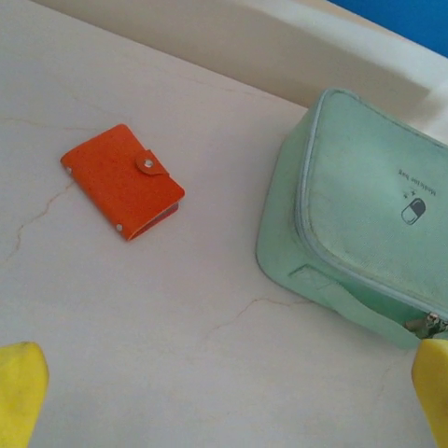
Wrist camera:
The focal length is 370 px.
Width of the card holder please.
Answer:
Close to 4.1 in.
